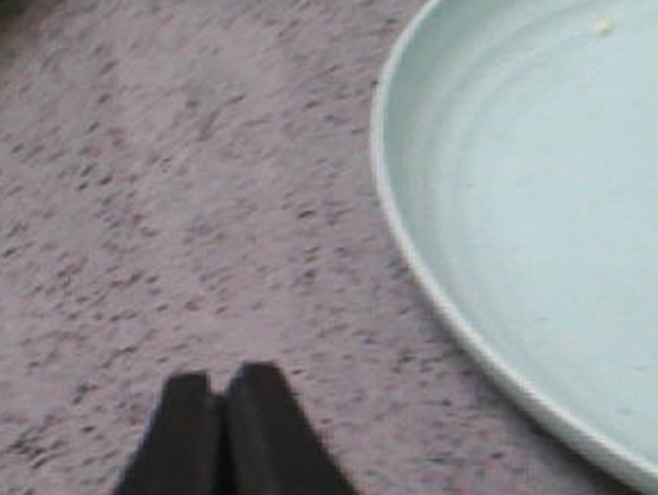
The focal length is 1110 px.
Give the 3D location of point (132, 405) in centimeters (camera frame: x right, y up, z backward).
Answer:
(-4.0, -3.2, -22.7)

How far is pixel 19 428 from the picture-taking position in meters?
0.223

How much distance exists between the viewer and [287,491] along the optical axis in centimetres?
8.9

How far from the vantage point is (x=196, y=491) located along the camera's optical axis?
0.292 feet

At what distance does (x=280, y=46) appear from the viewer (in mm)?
313

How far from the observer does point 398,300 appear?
9.68 inches

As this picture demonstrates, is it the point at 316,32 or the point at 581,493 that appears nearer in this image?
the point at 581,493

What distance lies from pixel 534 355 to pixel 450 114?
0.073m

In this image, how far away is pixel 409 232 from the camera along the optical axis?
9.02 inches

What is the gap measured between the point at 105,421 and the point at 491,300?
0.275 feet

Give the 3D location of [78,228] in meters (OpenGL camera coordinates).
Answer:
(-0.060, 0.004, -0.262)

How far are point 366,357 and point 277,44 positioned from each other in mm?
115

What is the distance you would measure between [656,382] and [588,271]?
0.030 meters

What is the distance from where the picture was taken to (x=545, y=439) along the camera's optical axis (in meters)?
0.221

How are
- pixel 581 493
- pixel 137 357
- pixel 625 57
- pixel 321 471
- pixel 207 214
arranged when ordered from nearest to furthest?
pixel 321 471, pixel 581 493, pixel 137 357, pixel 207 214, pixel 625 57

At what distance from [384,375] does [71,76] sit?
13.3 cm

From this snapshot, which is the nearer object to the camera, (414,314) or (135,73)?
(414,314)

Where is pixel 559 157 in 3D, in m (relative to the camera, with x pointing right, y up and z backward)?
(0.055, 0.022, -0.273)

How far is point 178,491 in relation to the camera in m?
0.089

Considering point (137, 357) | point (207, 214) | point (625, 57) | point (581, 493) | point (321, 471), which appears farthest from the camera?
point (625, 57)

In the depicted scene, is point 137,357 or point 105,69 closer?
point 137,357

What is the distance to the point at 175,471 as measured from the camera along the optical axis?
0.302 ft

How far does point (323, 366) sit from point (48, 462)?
5.8 centimetres
